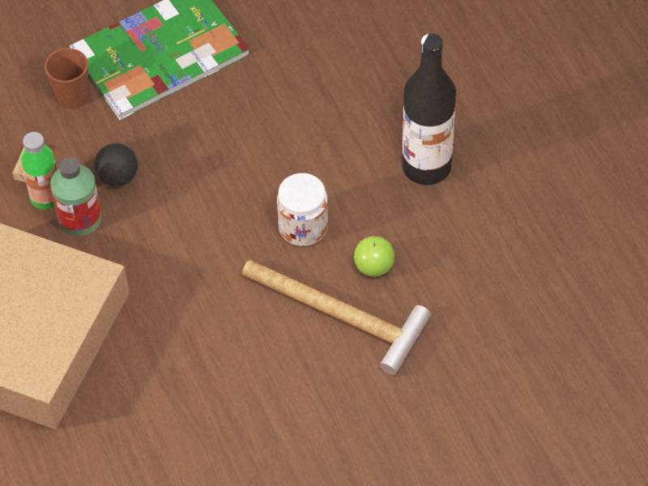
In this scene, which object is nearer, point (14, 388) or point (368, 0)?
point (14, 388)

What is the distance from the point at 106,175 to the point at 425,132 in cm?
48.8

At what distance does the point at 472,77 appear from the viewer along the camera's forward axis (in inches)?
127.73

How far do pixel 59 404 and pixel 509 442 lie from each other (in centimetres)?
63.7

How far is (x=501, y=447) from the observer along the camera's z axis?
2.884 m

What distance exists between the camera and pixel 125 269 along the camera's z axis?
3.058 m

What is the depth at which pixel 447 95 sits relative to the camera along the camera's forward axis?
2.973 meters

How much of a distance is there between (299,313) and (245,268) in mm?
104

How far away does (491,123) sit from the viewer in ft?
10.480

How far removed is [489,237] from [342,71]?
0.387 metres

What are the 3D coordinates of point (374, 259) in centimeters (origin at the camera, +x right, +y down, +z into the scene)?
(7.4, 2.4, 300.1)

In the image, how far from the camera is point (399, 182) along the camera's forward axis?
3136mm

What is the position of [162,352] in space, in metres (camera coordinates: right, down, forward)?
(-0.235, 0.159, 2.978)

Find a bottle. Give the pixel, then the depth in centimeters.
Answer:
[38, 170], 303.5 centimeters

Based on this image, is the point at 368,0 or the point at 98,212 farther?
the point at 368,0

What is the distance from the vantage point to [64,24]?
10.882 feet

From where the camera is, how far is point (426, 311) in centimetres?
298.0

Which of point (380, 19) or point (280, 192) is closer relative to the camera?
point (280, 192)
